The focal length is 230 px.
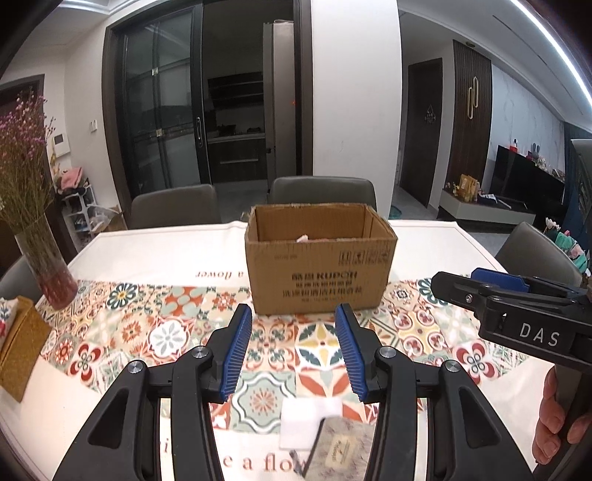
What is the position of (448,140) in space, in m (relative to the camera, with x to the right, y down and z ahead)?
(1.818, -1.303, 1.971)

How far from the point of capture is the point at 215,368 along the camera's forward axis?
0.241 ft

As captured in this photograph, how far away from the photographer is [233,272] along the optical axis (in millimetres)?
504

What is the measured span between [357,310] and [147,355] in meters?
0.393

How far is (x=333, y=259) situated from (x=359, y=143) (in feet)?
4.159

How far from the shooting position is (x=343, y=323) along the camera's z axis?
10.4 centimetres

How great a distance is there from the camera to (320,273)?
345 mm

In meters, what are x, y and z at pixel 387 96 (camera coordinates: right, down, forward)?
(0.604, -0.994, 1.120)

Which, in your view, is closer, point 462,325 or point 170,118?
point 462,325

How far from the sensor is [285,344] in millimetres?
348

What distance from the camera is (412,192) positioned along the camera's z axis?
3.031 m

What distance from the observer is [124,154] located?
52.18 inches

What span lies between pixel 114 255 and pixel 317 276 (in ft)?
2.136

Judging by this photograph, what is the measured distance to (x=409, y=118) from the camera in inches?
109.90

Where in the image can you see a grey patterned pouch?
(342, 448)

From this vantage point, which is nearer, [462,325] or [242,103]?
[462,325]

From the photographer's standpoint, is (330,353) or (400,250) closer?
(330,353)

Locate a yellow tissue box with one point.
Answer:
(20, 348)

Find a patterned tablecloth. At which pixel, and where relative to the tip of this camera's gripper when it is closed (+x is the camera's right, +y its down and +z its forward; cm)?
(178,326), offset (-21.5, 10.4, 24.1)

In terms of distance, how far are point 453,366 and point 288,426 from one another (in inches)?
10.21

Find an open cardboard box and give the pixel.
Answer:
(320, 259)
